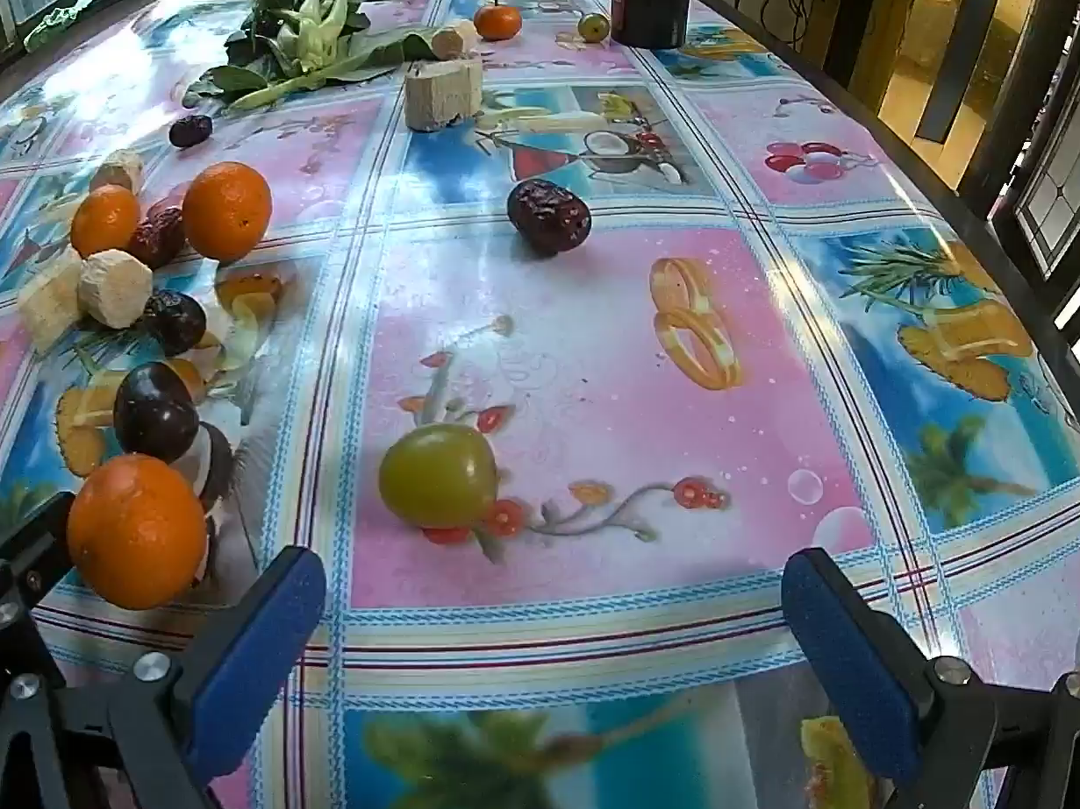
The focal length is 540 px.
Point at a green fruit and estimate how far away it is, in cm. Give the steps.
Location: (438, 479)
Opposite edges: (438, 423), (438, 528)
Span in the image = 528 - 423 = 105 px
Real span ≈ 2.1 cm
Distance = focal length × real span / span in the image = 540 × 2.1 / 105 = 10.8 cm
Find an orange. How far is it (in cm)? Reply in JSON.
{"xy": [136, 530], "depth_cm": 8.2}
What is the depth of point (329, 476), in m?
0.120
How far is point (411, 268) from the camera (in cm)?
16.2
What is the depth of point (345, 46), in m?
0.293
